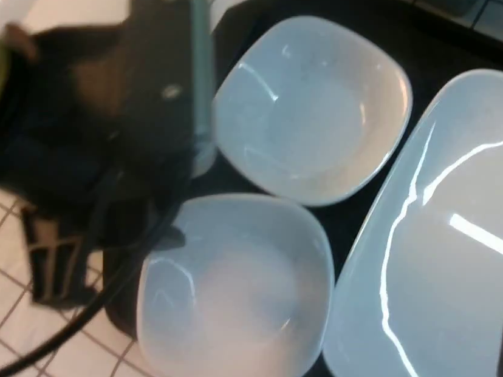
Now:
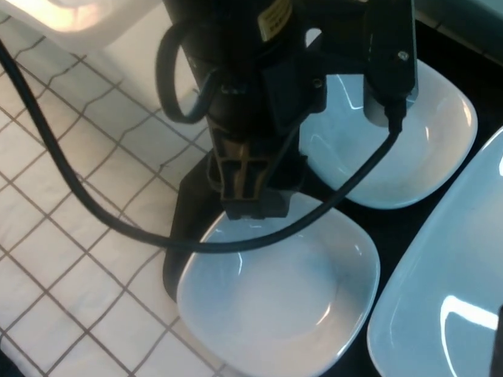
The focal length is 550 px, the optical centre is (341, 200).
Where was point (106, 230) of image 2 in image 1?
hidden
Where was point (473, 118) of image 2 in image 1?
[406, 85]
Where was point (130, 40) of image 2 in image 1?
hidden
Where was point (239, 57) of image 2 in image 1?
moved
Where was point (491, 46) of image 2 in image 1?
out of view
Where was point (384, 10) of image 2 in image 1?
moved
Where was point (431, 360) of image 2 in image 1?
[392, 356]
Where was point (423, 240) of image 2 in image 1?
[371, 230]
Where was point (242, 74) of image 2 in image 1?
moved
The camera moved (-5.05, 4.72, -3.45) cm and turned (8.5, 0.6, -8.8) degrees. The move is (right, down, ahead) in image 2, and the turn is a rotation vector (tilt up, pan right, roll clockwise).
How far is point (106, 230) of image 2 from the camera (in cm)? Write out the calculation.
Match in image 1: hidden, so can't triangulate
Depth by eye ≈ 42.9 cm
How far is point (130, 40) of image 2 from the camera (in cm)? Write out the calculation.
Match in image 1: hidden, so can't triangulate
Depth by eye ≈ 49.4 cm
